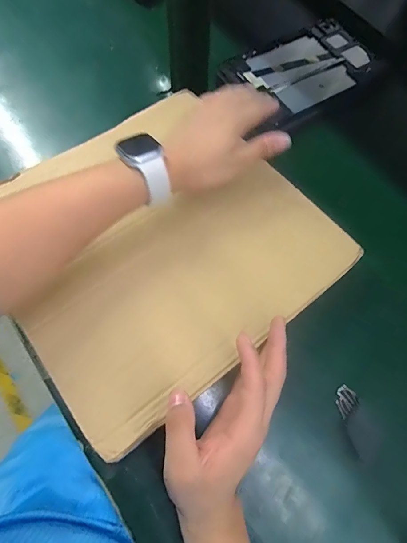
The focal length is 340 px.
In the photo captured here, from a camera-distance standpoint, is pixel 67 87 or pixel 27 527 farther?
pixel 67 87

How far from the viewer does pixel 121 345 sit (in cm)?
34.3

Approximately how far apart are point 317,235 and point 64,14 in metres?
0.568

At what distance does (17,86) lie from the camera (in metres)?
0.510

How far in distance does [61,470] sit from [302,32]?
2.441ft

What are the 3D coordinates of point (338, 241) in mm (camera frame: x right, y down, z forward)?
(153, -34, 385)

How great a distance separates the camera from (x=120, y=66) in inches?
21.25

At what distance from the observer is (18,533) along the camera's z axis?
0.328m

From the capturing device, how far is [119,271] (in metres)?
0.375

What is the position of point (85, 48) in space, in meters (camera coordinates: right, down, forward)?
(-0.191, -0.362, 0.550)

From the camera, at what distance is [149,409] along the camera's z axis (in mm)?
315

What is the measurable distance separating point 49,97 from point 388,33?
2.803ft

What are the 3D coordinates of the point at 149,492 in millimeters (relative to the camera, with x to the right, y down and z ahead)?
(-53, 214, 329)

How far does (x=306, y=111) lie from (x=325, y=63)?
0.115 m

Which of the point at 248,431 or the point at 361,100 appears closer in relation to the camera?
the point at 248,431

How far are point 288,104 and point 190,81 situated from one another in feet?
0.483

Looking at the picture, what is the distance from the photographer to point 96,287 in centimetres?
36.4

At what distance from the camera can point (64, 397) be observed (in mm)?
318

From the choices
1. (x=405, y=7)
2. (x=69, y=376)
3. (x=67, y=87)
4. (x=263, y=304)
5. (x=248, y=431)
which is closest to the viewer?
(x=248, y=431)

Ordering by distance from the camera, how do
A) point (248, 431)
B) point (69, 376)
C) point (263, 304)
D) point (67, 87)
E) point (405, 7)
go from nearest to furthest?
point (248, 431) → point (69, 376) → point (263, 304) → point (67, 87) → point (405, 7)

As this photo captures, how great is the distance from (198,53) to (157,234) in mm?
247

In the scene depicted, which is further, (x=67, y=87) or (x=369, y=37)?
(x=369, y=37)

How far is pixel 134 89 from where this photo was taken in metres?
0.524
